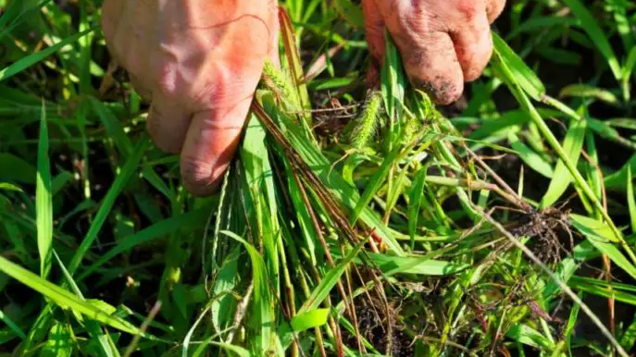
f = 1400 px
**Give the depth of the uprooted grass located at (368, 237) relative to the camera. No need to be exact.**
about 72 cm

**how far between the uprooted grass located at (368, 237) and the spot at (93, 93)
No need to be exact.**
about 23 cm

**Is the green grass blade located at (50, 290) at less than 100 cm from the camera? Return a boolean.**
true

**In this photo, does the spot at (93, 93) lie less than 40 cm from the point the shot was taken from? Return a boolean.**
false

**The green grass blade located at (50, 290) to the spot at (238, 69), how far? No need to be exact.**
about 14 cm

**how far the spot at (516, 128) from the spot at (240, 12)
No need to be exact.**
about 23 cm

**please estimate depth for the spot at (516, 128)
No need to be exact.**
about 86 cm

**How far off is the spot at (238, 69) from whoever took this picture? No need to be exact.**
about 72 cm

